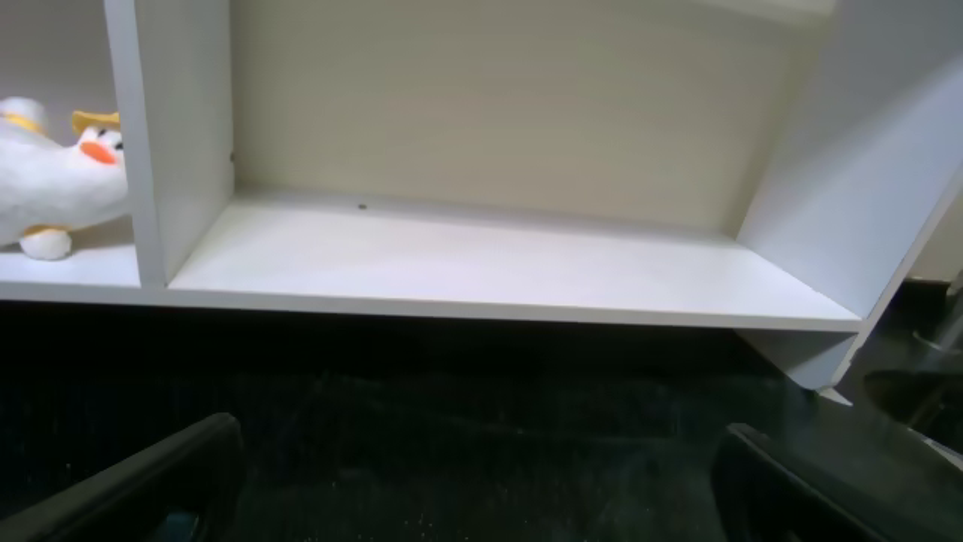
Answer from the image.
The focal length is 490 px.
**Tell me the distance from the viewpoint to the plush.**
Depth: 11.3 inches.

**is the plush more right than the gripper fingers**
No.

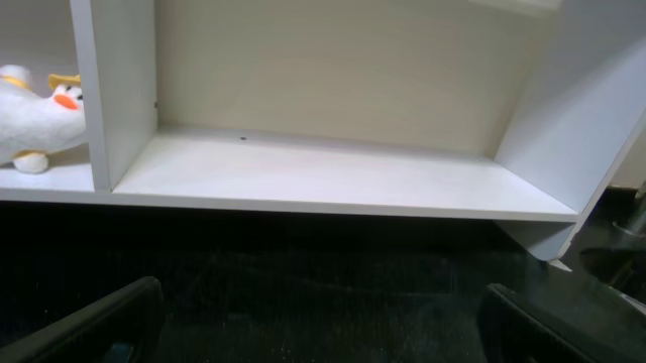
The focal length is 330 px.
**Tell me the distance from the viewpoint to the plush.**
Depth: 11.3 inches.

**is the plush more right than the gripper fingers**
No.

